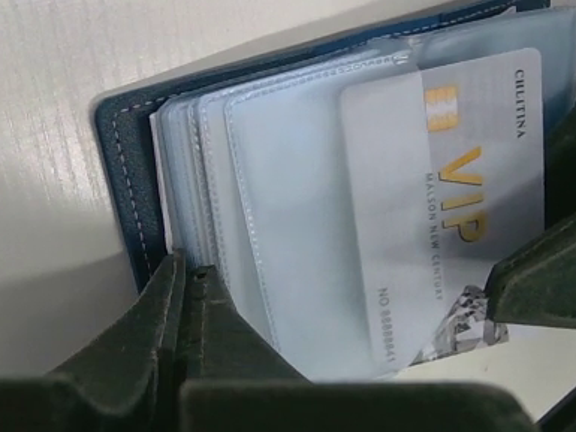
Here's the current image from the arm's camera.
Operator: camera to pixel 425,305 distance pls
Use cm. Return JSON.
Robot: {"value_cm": 17.1}
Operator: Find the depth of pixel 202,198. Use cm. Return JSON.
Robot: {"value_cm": 13.9}
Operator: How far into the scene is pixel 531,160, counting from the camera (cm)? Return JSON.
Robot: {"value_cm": 16.5}
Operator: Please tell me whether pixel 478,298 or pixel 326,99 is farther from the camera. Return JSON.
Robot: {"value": "pixel 478,298"}
